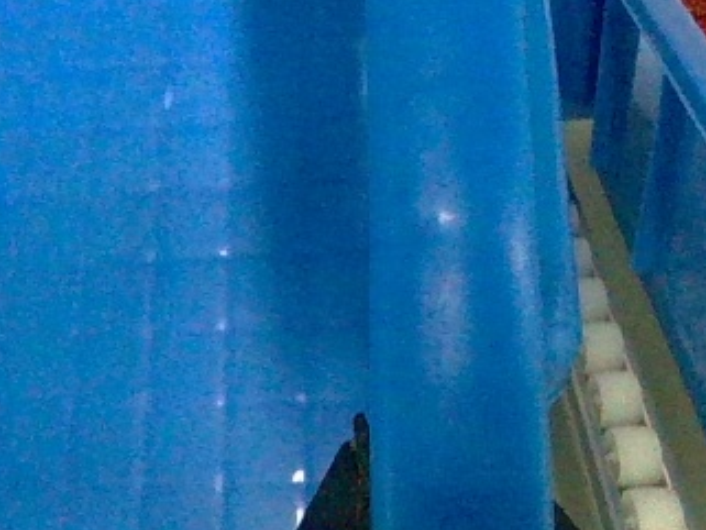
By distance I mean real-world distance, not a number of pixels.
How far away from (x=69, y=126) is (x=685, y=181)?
29.7 centimetres

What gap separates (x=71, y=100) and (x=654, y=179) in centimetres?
31.1

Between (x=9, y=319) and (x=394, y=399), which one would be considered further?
(x=9, y=319)

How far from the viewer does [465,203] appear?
80 mm

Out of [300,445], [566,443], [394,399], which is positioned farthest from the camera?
[566,443]

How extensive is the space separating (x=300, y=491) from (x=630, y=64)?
350 mm

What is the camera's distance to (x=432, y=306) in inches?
3.04

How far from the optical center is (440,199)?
0.081 metres

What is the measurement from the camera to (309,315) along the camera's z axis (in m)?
0.241

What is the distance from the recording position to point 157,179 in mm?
256

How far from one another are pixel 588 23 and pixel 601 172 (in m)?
0.094

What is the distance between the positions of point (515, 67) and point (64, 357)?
188mm

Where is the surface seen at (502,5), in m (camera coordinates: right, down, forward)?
(0.015, -0.026, 0.087)

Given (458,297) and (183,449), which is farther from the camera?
(183,449)

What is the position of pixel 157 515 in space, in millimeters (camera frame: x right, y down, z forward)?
(-51, 65, 227)

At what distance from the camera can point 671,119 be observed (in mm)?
435

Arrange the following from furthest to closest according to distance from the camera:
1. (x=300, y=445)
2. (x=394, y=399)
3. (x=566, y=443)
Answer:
(x=566, y=443) → (x=300, y=445) → (x=394, y=399)

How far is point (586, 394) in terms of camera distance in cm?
47.3

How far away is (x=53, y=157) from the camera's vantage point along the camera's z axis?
260 millimetres

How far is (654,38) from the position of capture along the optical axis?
40.6 centimetres

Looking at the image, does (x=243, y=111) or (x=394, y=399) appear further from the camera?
(x=243, y=111)

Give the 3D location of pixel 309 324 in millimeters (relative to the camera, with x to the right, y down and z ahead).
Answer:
(-12, 16, 240)

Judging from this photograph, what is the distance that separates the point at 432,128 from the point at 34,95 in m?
0.213
